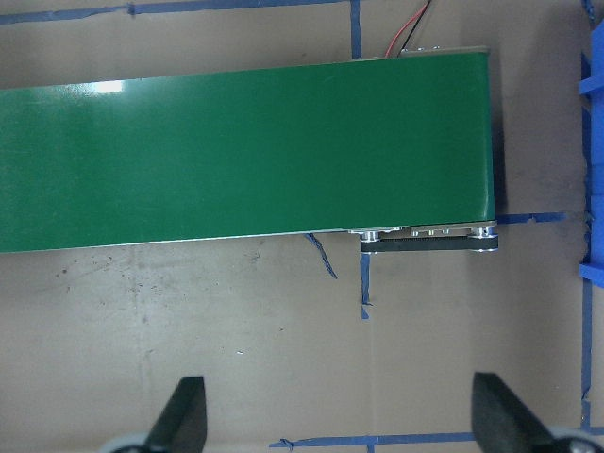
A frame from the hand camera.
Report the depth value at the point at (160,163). 0.404 meters
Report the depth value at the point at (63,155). 0.406 meters
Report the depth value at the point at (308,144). 0.398 meters
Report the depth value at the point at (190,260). 0.482 meters
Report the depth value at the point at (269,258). 0.479 meters
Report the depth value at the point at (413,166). 0.397 meters
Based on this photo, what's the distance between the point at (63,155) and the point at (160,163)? 0.092 meters
